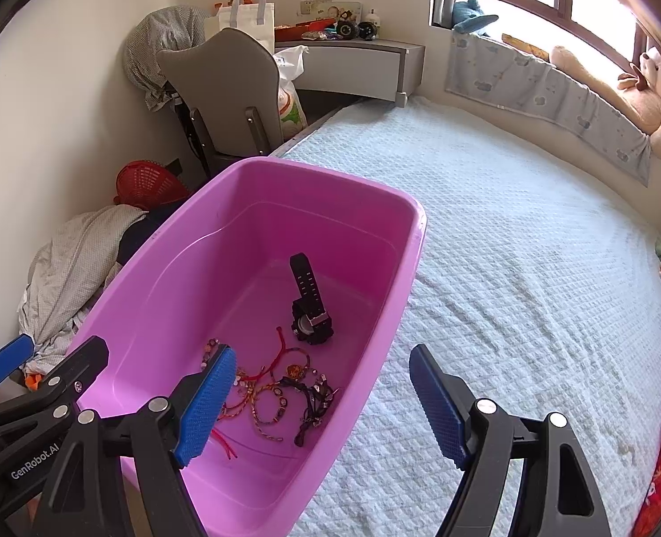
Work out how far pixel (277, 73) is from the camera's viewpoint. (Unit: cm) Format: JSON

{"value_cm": 56.3}

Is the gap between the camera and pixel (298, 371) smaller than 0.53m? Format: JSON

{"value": true}

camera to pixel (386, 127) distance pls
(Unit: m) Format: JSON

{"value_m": 0.779}

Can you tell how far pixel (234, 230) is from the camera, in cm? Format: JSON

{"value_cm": 35.7}

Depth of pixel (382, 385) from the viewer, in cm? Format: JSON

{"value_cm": 33.5}

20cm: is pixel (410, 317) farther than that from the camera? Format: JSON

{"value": true}

